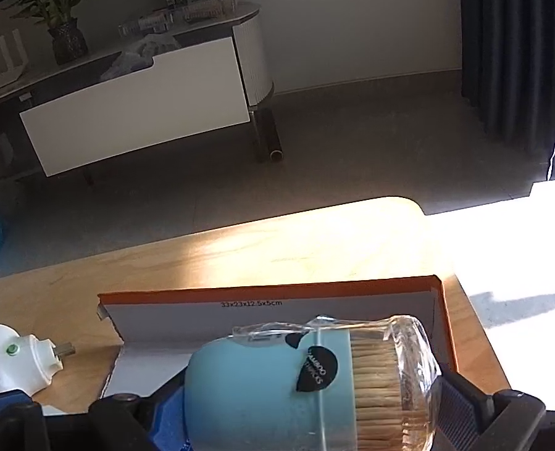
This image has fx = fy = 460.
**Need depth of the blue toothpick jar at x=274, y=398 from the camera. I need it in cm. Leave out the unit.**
10.3

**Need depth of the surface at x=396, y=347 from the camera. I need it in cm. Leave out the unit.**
11.0

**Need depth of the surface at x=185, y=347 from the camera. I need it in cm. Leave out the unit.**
30.7

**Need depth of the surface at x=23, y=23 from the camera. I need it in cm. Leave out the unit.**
127.9

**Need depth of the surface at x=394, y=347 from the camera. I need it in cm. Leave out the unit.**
11.0

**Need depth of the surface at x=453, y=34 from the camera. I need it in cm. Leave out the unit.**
142.7

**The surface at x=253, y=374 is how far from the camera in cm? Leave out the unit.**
10.7

